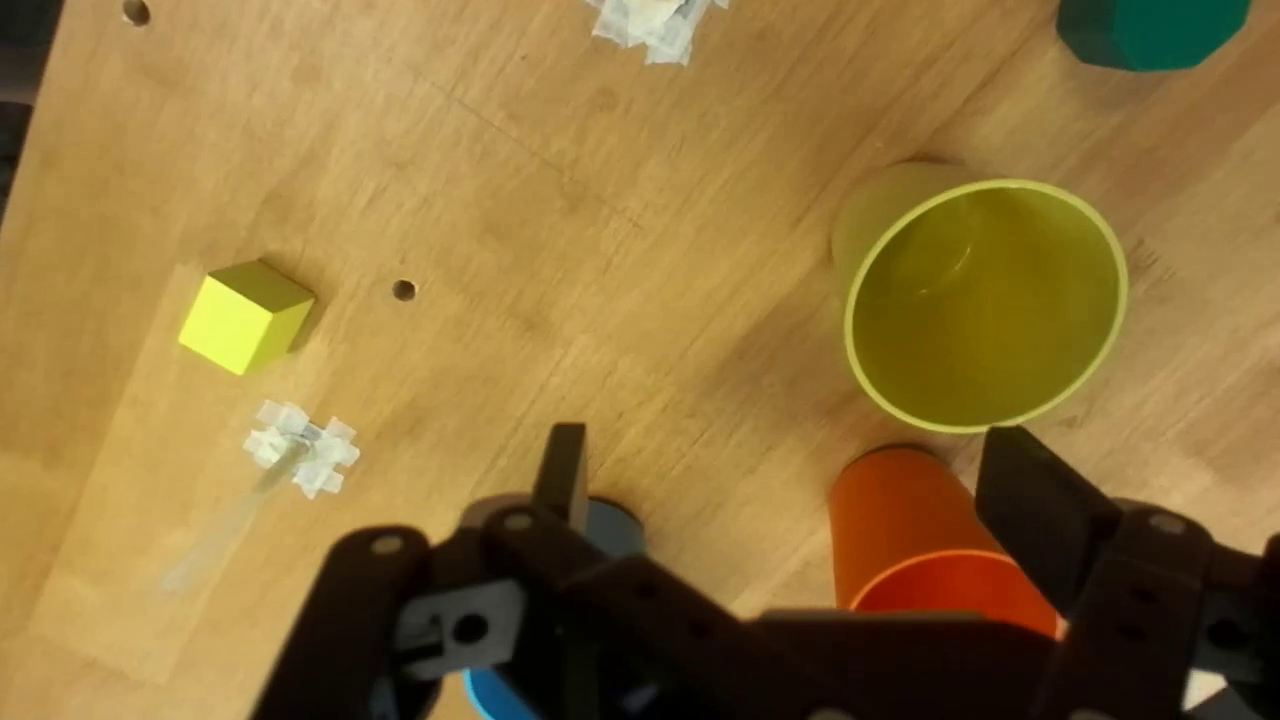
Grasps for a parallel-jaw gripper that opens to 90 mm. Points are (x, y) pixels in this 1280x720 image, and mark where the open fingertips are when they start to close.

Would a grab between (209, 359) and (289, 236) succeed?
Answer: Yes

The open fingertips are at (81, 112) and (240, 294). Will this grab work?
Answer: No

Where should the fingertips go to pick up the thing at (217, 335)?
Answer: [[198, 272], [318, 343]]

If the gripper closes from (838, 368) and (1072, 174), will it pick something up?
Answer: Yes

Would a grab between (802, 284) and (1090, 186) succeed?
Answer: Yes

